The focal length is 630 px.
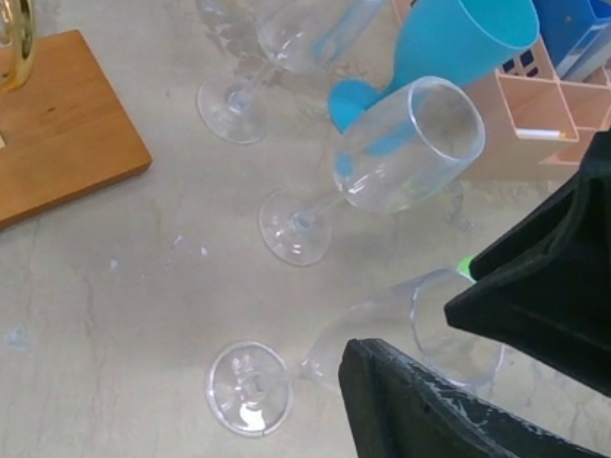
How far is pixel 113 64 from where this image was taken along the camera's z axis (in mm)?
488

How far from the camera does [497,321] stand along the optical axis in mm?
267

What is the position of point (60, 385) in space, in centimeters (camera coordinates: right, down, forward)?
(-15.8, 10.1, 38.3)

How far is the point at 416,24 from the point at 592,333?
323mm

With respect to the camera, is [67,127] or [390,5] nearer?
[67,127]

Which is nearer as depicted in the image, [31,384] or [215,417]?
[31,384]

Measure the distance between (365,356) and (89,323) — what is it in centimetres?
30.9

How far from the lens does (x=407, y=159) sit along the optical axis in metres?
0.381

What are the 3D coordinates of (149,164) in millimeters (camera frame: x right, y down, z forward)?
(-118, -48, 459)

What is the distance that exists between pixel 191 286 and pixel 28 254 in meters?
0.119

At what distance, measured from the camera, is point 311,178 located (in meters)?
0.552

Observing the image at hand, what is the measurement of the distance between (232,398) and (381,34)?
414 mm

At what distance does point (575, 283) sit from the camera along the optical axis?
9.20 inches

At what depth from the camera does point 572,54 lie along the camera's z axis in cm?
62.1

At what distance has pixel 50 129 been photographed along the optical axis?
420 mm

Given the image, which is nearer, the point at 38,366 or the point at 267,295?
the point at 38,366

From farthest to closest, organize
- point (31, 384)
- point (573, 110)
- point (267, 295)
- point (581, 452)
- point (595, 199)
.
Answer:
point (573, 110), point (267, 295), point (31, 384), point (595, 199), point (581, 452)

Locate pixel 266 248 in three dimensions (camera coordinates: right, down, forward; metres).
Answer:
(-0.033, 0.016, 0.502)

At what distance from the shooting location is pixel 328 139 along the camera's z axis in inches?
22.81

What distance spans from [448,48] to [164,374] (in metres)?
0.313

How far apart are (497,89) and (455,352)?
357mm

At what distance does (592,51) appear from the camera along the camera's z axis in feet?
2.061

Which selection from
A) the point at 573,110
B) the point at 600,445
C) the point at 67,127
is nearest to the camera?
the point at 67,127
